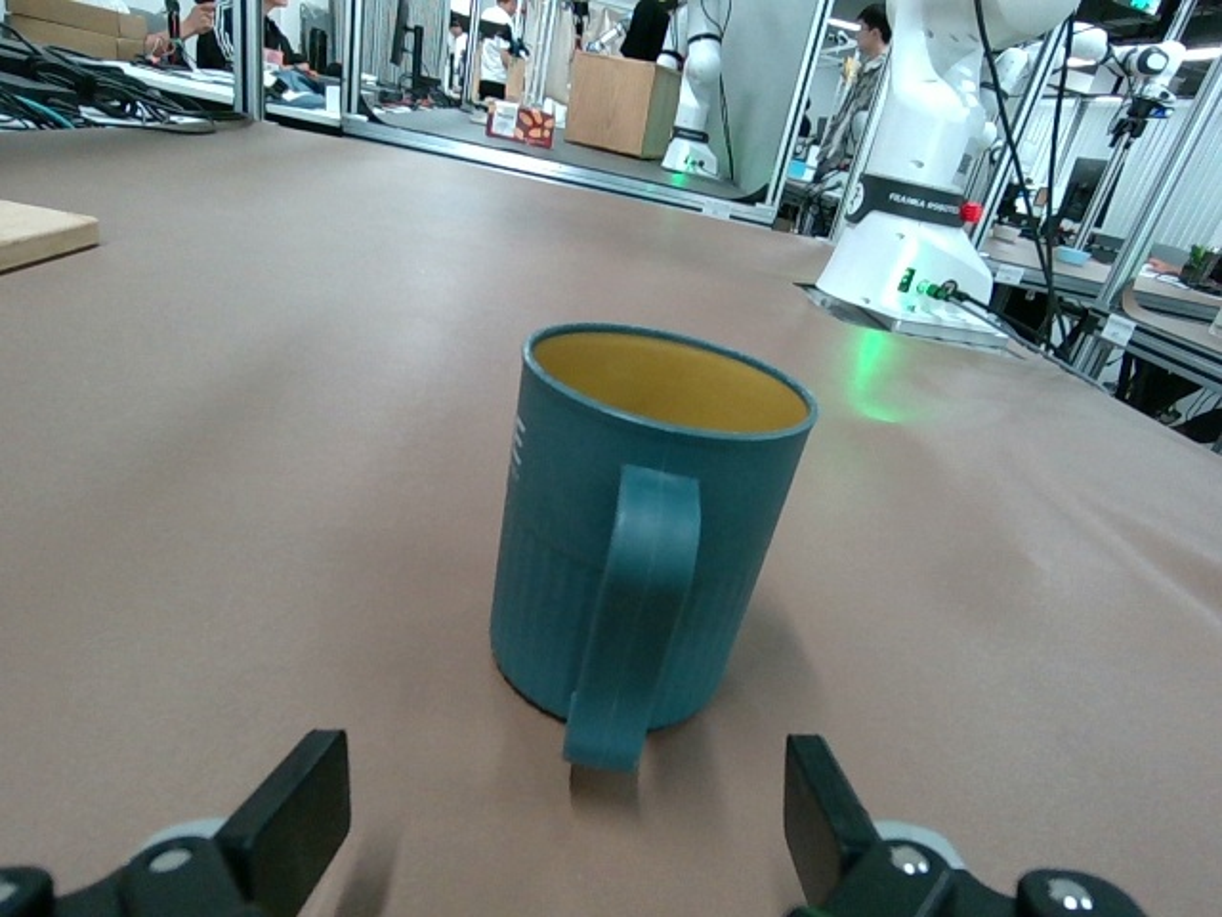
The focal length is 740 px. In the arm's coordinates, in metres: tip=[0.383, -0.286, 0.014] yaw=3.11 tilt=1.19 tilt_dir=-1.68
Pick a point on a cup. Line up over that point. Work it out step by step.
Cup: at (659, 440)
Where the gripper would land: (554, 820)
Offset right in the image ≈ 0.008 m
Offset up in the image ≈ 0.030 m
Image right, in the arm's axes = (cos(yaw), sin(yaw)) = (cos(3.11), sin(3.11)) = (-1.000, 0.032)
Image up, in the arm's axes = (-sin(yaw), cos(yaw)) = (-0.032, -1.000)
Move = offset right × image right + offset up × image up = 0.008 × (-1.000, 0.032) + 0.030 × (-0.032, -1.000) = (-0.009, -0.030) m
Target = tip + move = (0.383, -0.286) + (-0.009, -0.030) = (0.374, -0.316) m
Distance to move = √((-0.009)² + (-0.030)²) = 0.031 m
Lined up already (within 0.02 m)? 0.031 ≥ 0.02, so no
